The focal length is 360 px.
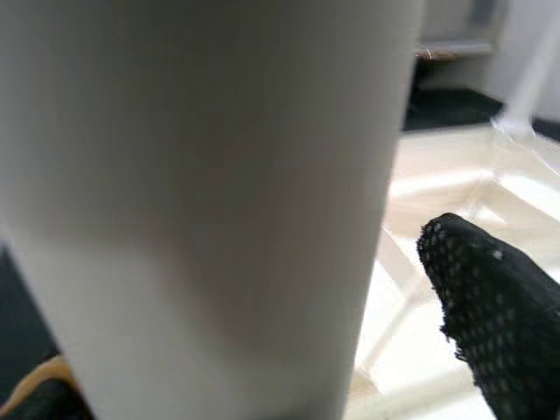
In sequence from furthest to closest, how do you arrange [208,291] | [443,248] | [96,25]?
[443,248], [208,291], [96,25]

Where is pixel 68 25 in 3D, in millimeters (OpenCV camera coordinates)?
(-24, -20, 38)

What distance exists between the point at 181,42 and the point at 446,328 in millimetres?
80

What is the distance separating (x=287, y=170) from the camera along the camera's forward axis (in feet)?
0.165

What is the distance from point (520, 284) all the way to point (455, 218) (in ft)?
0.090

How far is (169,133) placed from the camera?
0.042 metres

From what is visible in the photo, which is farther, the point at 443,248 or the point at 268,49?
the point at 443,248

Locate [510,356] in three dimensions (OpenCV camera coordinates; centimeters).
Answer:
(4.2, 2.8, 6.5)

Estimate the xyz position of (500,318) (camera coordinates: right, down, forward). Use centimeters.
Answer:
(4.1, 2.1, 6.7)

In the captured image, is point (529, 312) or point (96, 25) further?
point (529, 312)

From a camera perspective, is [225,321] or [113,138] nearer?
[113,138]

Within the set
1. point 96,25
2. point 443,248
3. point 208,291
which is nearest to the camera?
point 96,25

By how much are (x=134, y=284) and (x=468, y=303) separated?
6.7 cm

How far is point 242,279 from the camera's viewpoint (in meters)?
0.059

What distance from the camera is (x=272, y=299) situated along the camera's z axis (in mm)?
62

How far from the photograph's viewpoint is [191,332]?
6.2 cm

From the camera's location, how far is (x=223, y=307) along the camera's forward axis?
2.41 inches

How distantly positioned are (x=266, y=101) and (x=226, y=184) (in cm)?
1.2

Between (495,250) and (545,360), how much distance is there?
2.0 centimetres

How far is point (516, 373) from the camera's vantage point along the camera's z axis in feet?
0.209

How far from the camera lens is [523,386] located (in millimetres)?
63

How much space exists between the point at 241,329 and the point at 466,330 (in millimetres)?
48

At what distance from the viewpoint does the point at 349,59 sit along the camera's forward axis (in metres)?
0.044
